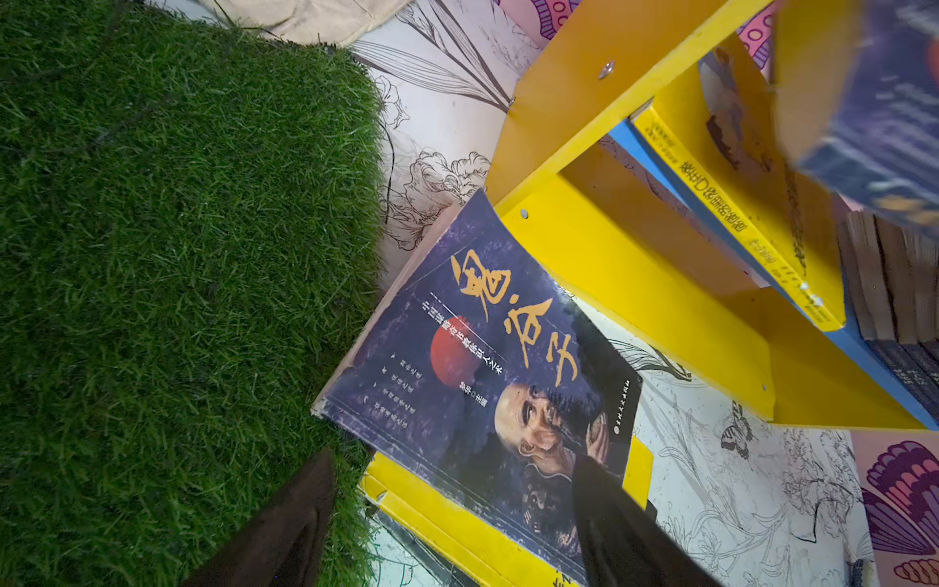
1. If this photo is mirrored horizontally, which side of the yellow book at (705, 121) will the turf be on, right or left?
right
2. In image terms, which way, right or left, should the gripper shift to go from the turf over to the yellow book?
right
